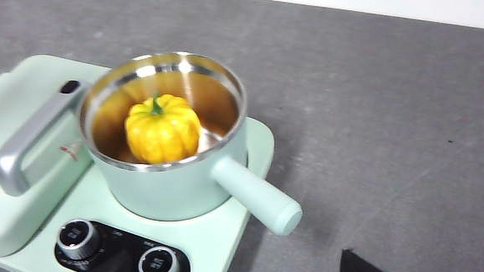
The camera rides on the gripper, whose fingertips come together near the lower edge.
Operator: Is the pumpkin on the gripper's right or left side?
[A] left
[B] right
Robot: A
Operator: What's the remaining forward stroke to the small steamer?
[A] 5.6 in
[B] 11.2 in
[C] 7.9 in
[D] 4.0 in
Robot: C
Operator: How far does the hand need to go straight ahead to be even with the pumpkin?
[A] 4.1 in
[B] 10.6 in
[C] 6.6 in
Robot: B
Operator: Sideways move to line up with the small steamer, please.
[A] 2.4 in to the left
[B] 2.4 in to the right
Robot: A
